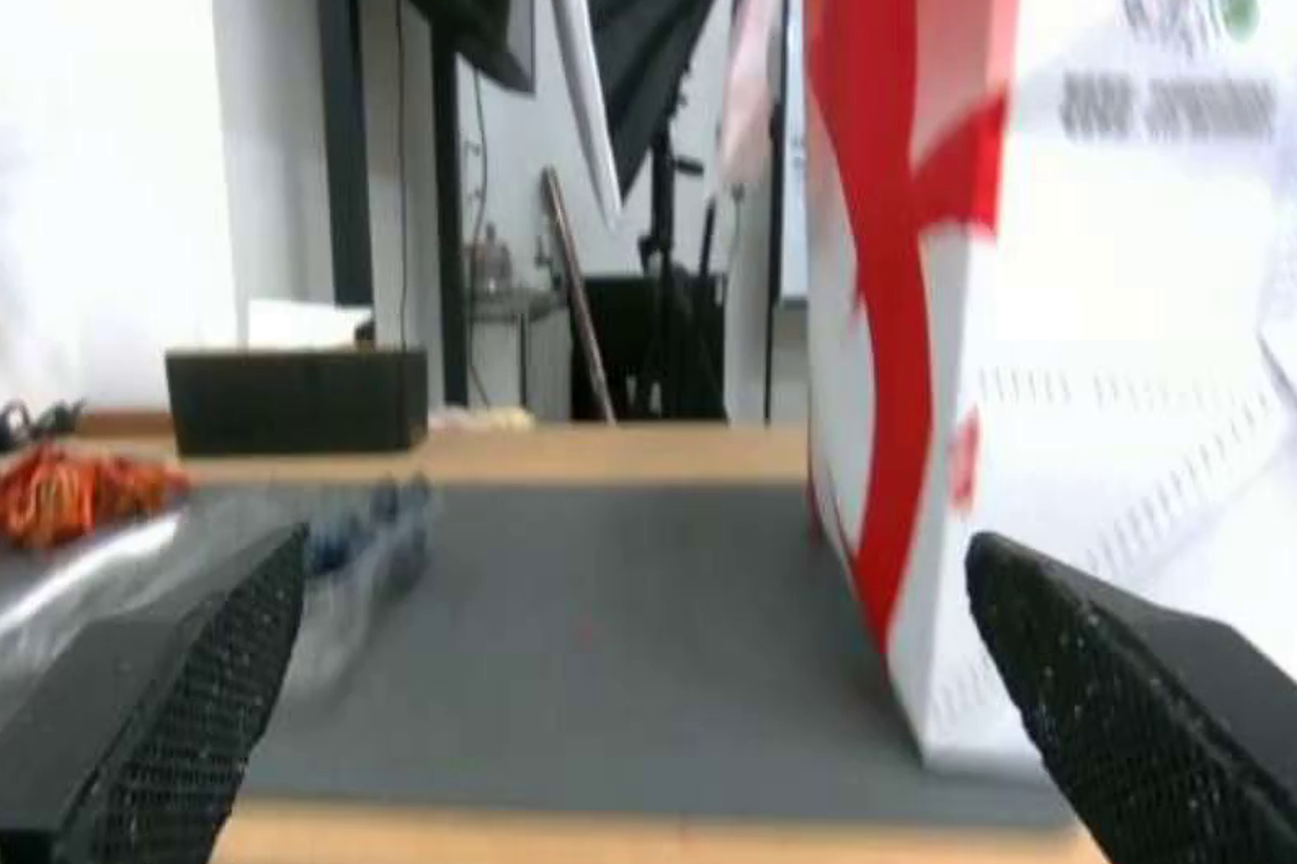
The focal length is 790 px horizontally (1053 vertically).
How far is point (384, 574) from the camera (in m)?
0.408
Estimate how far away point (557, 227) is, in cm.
272.5
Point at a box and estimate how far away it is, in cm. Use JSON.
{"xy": [1047, 103], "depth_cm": 22.6}
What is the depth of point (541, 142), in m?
2.771
